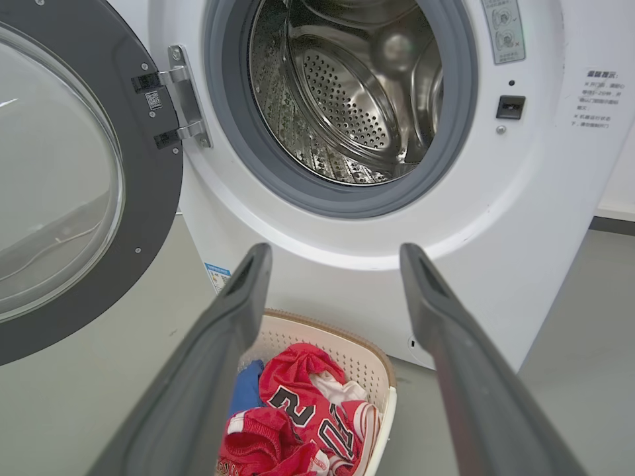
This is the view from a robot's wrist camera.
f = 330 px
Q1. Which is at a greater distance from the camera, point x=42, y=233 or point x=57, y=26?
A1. Point x=42, y=233.

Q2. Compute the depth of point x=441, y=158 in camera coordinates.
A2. 35.8 cm.

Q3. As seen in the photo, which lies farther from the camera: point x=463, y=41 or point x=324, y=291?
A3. Point x=324, y=291.

